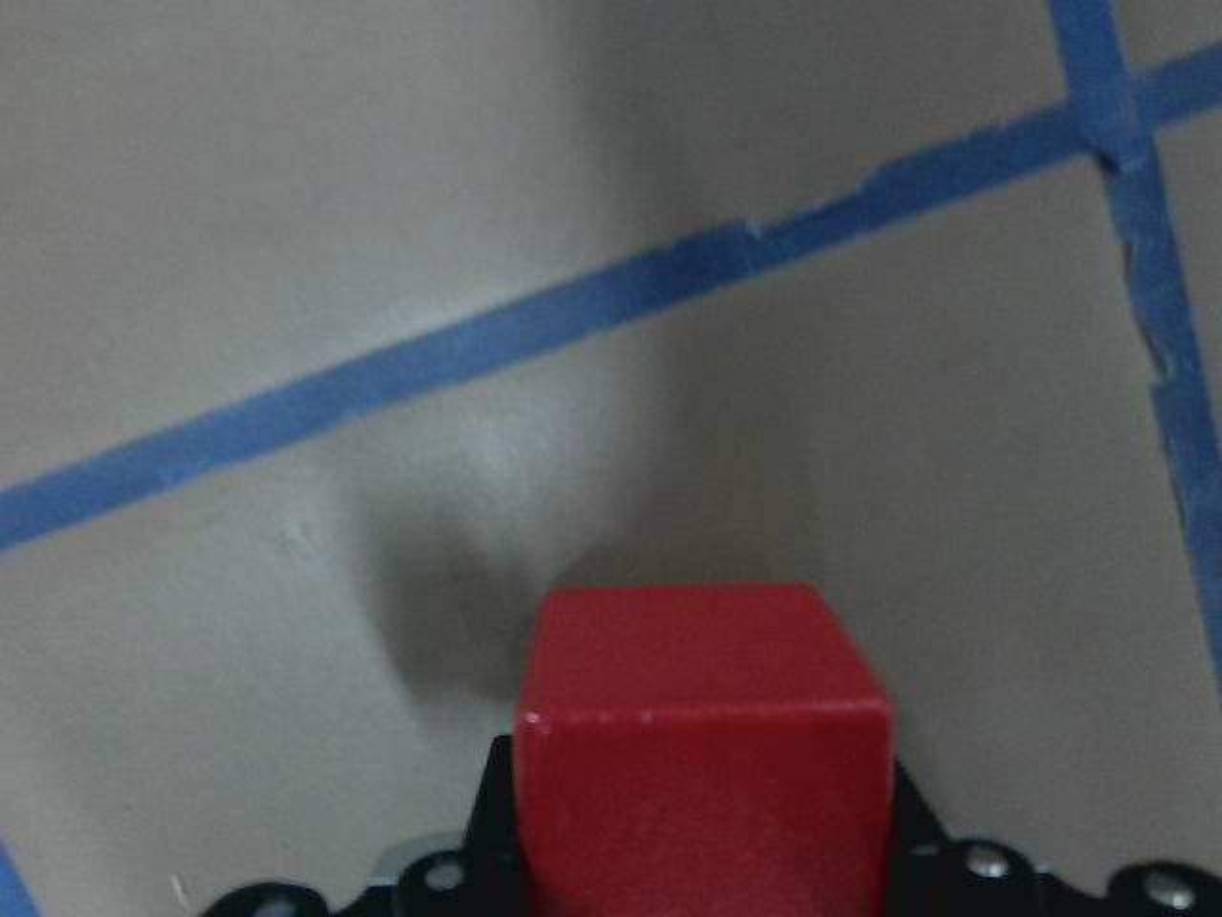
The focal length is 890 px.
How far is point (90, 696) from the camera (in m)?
0.16
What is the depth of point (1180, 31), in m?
0.15
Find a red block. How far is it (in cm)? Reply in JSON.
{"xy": [701, 744], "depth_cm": 11.2}
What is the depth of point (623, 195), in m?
0.15
